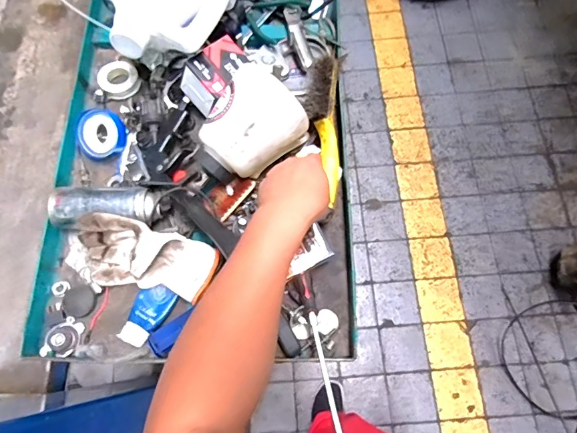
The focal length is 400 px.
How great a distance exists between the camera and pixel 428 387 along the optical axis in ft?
4.367

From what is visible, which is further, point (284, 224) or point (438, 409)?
point (438, 409)

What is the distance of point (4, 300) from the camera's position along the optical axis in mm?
1308

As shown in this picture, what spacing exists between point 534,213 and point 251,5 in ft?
4.346

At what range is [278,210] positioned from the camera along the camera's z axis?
40.5 cm

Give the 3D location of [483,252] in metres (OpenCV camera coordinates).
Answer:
(0.707, 0.132, 1.469)

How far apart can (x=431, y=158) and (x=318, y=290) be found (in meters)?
1.190

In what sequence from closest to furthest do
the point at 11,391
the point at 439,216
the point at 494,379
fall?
the point at 11,391 → the point at 494,379 → the point at 439,216

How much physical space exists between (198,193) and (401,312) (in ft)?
3.452

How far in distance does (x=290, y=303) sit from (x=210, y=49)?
0.390 metres

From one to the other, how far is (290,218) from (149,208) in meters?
0.262

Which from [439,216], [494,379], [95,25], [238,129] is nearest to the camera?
[238,129]

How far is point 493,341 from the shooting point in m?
1.367

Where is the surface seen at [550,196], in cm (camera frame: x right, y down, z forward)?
(99.6, -7.7, 153.7)

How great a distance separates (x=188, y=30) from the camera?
22.40 inches

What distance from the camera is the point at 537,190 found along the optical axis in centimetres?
154.6

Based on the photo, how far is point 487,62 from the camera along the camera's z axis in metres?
1.751

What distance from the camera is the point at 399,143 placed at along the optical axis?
1.621 metres

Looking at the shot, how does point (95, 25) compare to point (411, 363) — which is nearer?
point (95, 25)

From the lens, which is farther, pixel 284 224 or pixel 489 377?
pixel 489 377

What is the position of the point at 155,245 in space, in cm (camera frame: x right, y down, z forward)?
(-17.9, 3.9, 54.3)

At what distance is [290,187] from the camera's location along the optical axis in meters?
0.423

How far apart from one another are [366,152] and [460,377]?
0.869 metres
